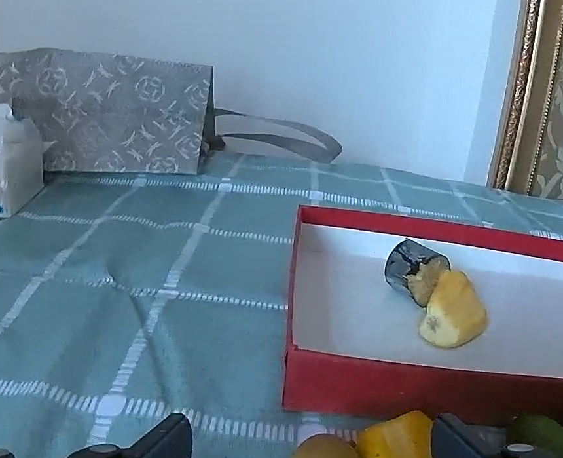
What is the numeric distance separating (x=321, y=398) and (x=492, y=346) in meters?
0.127

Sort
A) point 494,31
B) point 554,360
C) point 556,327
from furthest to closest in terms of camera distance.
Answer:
point 494,31, point 556,327, point 554,360

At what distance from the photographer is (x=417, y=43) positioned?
75.0cm

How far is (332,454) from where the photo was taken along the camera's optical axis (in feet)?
0.514

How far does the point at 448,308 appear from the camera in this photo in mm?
258

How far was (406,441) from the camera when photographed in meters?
0.164

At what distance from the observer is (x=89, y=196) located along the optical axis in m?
0.448

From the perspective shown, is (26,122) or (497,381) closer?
(497,381)

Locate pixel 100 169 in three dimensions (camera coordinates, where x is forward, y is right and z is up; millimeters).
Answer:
(483, -187, 66)

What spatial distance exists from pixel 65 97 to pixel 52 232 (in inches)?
7.39

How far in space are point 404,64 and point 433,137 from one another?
0.446ft

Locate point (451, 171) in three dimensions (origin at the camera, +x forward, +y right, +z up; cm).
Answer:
(82.1, 29.4, 10.7)

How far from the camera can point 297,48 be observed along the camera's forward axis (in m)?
0.760

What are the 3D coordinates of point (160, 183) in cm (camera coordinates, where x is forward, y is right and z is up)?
(48.9, -12.3, 4.9)

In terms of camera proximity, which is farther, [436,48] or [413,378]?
[436,48]

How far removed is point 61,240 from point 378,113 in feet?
1.914

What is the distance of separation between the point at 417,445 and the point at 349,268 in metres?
0.189

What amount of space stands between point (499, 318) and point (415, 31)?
0.593 m

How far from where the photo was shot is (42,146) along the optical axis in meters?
0.452

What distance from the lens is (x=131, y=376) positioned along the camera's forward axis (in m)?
0.218

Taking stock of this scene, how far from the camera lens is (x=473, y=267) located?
368mm

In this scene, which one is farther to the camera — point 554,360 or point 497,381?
point 554,360

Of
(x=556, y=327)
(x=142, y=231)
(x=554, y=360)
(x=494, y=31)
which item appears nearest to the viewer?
(x=554, y=360)
